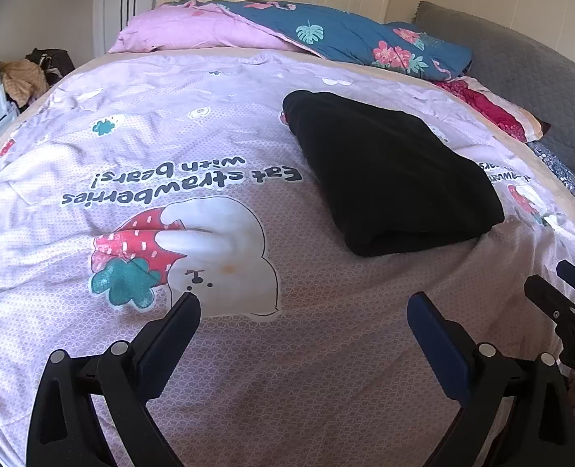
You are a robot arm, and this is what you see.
Measure the point at (156, 248) to the point at (379, 22), straight line. Answer in centimeters.
319.4 cm.
From where the camera is, is the point at (411, 183) the more distant one compared to the point at (253, 406)? Reply YES or NO.
YES.
Estimate depth: the point at (156, 248). Answer in centimeters.
18.4 cm.
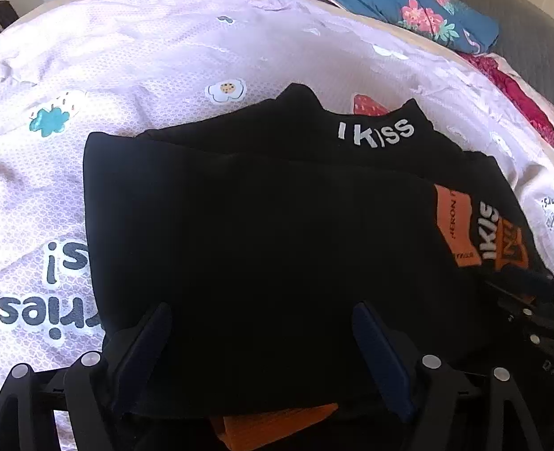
Measure the point at (412, 372) to the point at (215, 378), straight line. Answer in centimeters.
7.2 cm.
From where the camera is, is the point at (196, 406) the more distant one compared to the point at (468, 146)? Reply YES or NO.
NO.
Estimate depth: the point at (108, 66). Answer in centimeters.
21.2 cm.
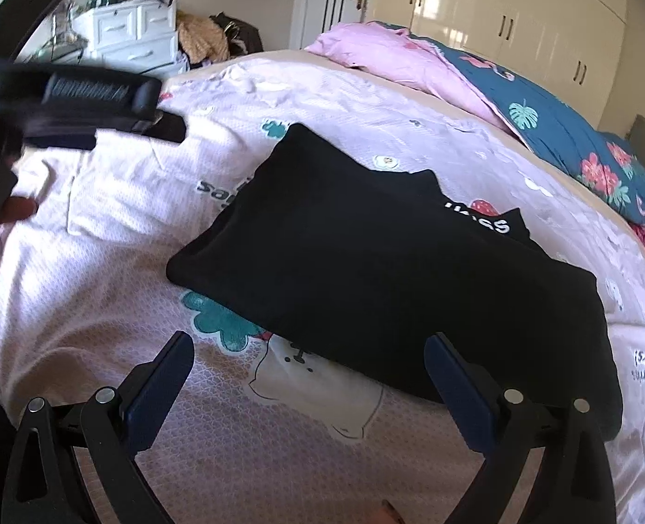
Measure the point at (547, 171) to the point at (264, 351), straight line. Answer in centimeters.
91.1 cm.
From where the camera is, is the point at (276, 473) the more distant one compared to the point at (335, 217)? Reply YES or NO.
NO.
Estimate depth: the point at (419, 276). Answer in centimeters.
21.3 cm.
